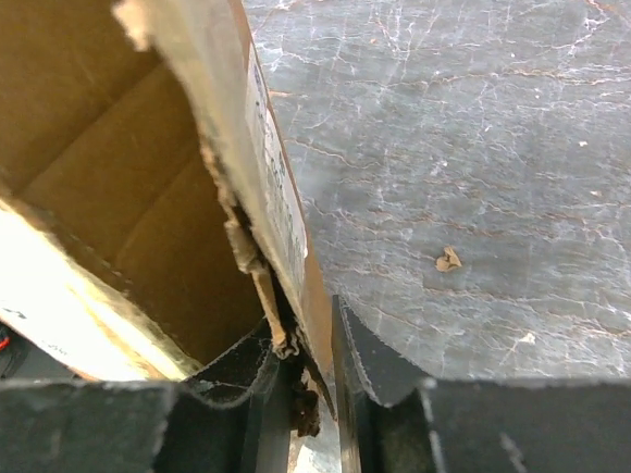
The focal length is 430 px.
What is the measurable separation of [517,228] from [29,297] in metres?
0.192

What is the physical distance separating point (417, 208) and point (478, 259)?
41 mm

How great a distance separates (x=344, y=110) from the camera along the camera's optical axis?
0.256m

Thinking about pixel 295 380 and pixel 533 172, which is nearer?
pixel 295 380

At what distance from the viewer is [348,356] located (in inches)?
3.59

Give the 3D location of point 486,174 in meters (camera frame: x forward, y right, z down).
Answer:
(0.213, 0.086, -0.031)

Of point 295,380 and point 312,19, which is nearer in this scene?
point 295,380

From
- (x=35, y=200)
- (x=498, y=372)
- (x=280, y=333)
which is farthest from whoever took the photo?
(x=498, y=372)

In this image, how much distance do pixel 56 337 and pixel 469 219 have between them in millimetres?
178

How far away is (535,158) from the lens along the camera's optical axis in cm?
20.6

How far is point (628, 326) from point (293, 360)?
0.153 meters

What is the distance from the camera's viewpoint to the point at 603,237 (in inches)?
7.29

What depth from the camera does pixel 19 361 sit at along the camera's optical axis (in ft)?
0.909

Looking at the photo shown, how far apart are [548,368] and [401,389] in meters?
0.140

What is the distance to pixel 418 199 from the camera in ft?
0.730

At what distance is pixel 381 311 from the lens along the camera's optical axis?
0.212 meters

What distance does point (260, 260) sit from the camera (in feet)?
0.261

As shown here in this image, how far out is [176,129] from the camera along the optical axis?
85 millimetres

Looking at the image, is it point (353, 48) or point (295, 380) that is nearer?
point (295, 380)

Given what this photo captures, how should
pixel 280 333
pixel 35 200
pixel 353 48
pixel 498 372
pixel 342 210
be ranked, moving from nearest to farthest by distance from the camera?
1. pixel 35 200
2. pixel 280 333
3. pixel 498 372
4. pixel 342 210
5. pixel 353 48

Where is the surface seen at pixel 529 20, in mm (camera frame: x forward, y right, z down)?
(230, 116, -118)

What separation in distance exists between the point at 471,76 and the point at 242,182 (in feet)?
0.680

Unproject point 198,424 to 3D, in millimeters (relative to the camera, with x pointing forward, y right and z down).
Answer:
(38, -10, 17)
